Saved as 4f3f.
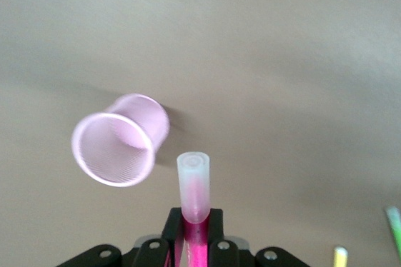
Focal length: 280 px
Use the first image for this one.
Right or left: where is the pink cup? Left
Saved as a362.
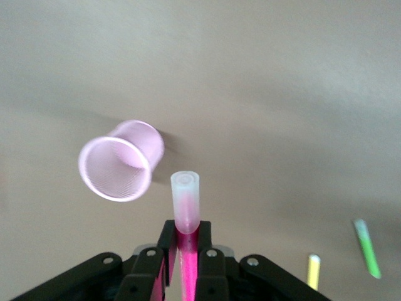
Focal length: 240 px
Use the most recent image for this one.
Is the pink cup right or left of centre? Left
